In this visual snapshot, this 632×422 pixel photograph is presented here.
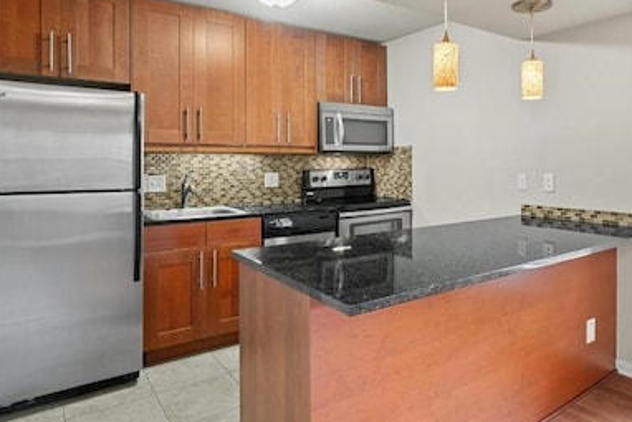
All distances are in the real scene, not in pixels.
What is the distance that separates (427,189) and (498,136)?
2.81 ft

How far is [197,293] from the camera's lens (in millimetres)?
3208

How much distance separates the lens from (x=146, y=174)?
3.51 meters

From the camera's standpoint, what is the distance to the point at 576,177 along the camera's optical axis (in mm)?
2587

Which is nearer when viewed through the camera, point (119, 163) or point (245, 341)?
point (245, 341)

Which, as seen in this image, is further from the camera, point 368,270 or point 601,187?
point 601,187

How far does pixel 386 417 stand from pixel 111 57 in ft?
8.71

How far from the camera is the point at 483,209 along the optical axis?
10.6 feet

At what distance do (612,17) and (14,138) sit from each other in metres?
3.21

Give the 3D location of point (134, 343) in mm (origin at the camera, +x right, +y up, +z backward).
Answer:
(-992, -729, -2926)

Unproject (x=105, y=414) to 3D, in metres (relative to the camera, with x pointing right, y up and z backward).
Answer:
(-1.00, -0.98, -2.60)

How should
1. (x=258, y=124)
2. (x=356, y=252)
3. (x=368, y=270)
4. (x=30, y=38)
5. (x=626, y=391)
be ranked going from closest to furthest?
(x=368, y=270), (x=356, y=252), (x=626, y=391), (x=30, y=38), (x=258, y=124)

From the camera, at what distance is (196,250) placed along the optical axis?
3.17 metres

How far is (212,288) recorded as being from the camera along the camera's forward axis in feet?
10.7

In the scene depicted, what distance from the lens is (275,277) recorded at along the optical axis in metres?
1.57

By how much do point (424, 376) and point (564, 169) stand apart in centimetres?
168

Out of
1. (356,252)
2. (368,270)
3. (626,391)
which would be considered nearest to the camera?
(368,270)

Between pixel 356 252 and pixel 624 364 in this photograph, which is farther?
pixel 624 364

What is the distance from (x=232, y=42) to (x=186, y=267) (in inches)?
63.4

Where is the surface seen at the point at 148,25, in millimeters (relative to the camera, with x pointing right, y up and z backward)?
(-1070, 1220, -3133)

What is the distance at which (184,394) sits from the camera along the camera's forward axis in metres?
2.75

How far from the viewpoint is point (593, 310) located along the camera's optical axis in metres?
2.38

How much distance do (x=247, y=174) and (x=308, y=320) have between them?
101 inches
